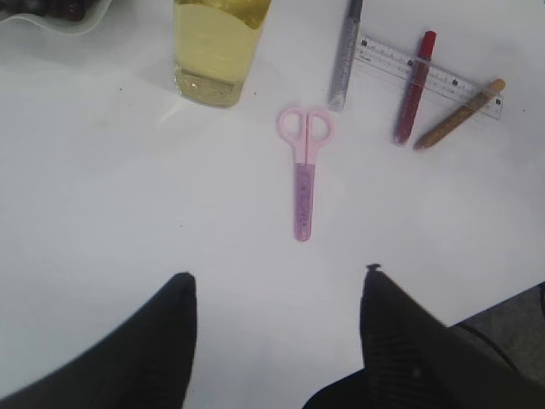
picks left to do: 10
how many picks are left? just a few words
10 picks
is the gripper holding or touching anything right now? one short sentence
No, the gripper isn't holding or touching anything.
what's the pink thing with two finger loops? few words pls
a pair of scissors
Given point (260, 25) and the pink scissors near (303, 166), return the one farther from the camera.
pink scissors near (303, 166)
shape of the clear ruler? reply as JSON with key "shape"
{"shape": "long thin rectangle"}
